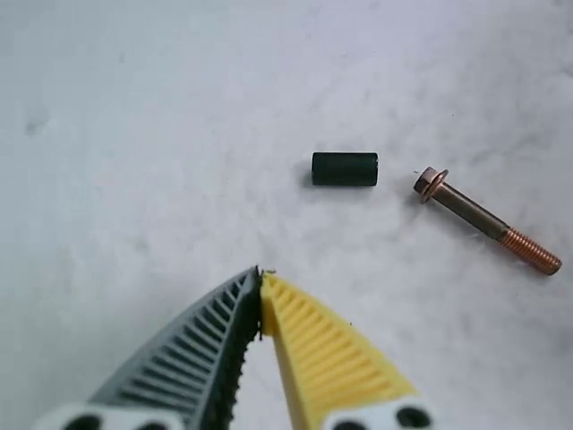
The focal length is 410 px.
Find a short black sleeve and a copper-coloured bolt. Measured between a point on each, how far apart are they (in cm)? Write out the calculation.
Short black sleeve: at (345, 169), depth ≈ 19.9 cm
Copper-coloured bolt: at (483, 219), depth ≈ 18.7 cm
Offset across the image ≈ 6.6 cm
Depth offset = 19.9 - 18.7 = 1.2 cm
Distance = sqrt(offset across the image^2 + depth offset^2) = sqrt(6.6^2 + 1.2^2) = 6.7 cm
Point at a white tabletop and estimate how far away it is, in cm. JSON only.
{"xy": [135, 134], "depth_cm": 23.4}
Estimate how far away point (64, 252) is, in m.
0.206
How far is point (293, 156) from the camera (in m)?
0.220
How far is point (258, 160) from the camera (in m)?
0.220
